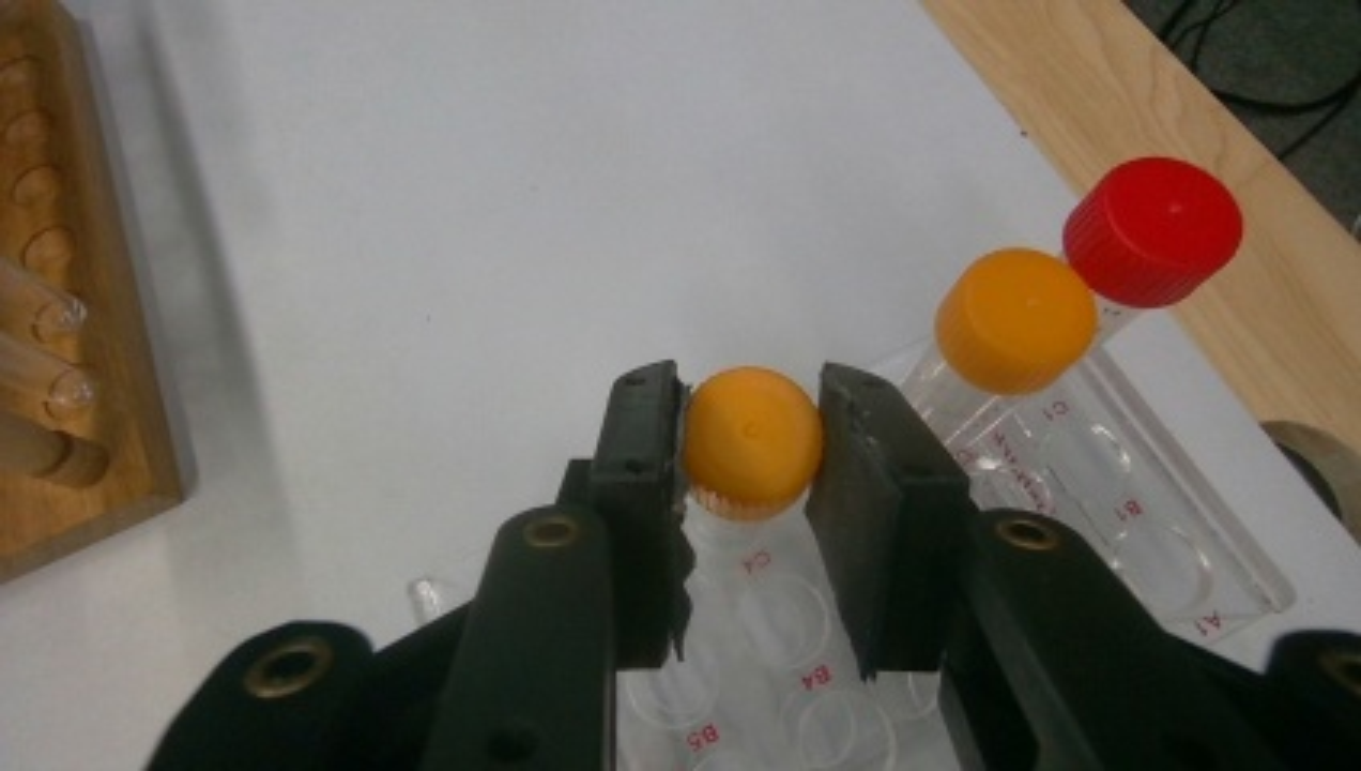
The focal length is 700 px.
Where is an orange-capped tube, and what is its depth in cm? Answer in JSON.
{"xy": [749, 441], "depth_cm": 8.9}
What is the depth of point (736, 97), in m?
0.273
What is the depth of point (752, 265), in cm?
24.6
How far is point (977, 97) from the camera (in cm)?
26.8
